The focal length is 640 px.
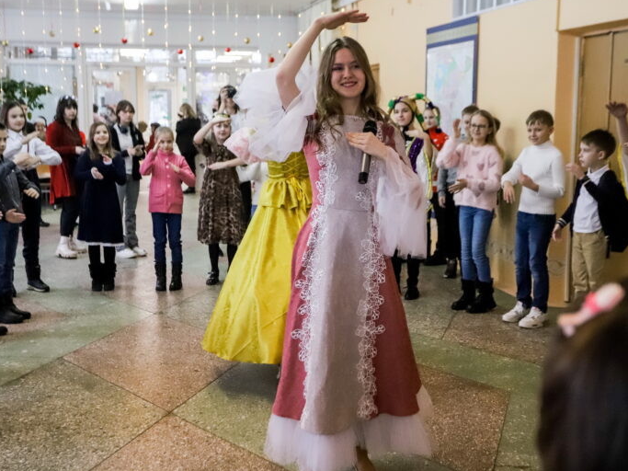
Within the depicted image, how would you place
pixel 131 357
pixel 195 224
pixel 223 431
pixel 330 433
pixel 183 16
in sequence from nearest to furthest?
pixel 330 433 < pixel 223 431 < pixel 131 357 < pixel 195 224 < pixel 183 16

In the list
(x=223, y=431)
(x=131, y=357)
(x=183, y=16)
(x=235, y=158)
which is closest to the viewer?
(x=223, y=431)

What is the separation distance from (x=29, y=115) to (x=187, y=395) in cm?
698

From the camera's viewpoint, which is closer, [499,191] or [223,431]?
[223,431]

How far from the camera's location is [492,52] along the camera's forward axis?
5.23 metres

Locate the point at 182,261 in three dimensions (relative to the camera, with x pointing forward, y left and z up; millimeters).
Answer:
(5483, 1120, -223)

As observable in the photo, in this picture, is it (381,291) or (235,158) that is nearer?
(381,291)

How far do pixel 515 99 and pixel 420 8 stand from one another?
184 cm

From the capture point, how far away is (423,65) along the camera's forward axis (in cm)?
628

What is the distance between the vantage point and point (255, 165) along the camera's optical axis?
4.27 m

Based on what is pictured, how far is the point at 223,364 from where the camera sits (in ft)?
11.4

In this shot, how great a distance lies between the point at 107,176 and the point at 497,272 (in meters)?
3.26

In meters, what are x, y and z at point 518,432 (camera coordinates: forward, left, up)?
(2.71, -0.88, -0.85)

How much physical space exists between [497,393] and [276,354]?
1.11m

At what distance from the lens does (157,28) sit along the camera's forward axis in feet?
37.3

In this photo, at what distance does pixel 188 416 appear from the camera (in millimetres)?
2877

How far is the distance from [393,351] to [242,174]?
8.85ft

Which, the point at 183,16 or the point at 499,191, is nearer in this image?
the point at 499,191

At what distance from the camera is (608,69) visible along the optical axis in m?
4.38

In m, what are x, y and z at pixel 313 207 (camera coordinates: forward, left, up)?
(2.25, 0.00, 0.10)

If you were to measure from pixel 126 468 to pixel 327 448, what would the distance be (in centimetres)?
84

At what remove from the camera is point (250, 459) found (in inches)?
99.0

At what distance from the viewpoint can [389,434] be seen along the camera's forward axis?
2241mm
